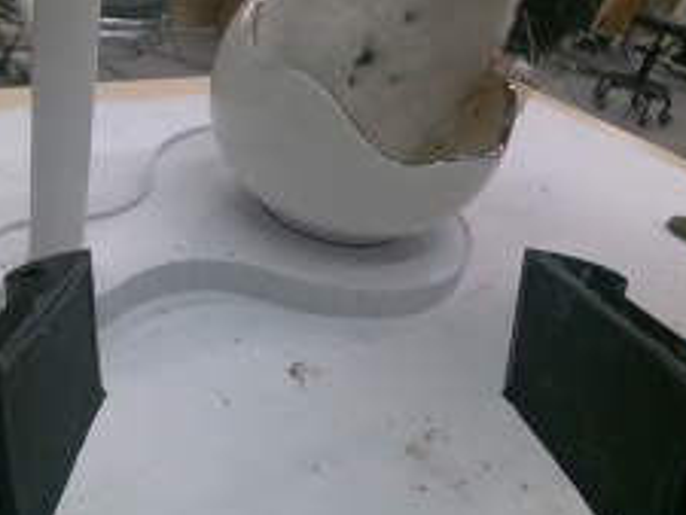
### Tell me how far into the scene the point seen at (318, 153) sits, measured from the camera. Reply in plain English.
Roughly 26.2 cm from the viewpoint.

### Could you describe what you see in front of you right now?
A rounded, glossy white object with a wavy metallic-looking edge and a stained, pale upper part stands on a flat white base with a curved outline. The base is on a white tabletop scattered with dark specks and crumbs, and a white post rises on the left. Two dark gripper fingers frame the view, and a cluttered floor with a wheeled chair base is in the background.

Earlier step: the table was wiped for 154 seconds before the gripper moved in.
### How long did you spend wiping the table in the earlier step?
The table was wiped for 154 seconds.

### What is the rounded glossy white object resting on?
A white base with a curved edge

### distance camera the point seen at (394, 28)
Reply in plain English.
The camera is 26.0 cm from the point seen at (394, 28).

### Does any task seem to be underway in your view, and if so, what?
Unclear; your gripper is open and holding nothing

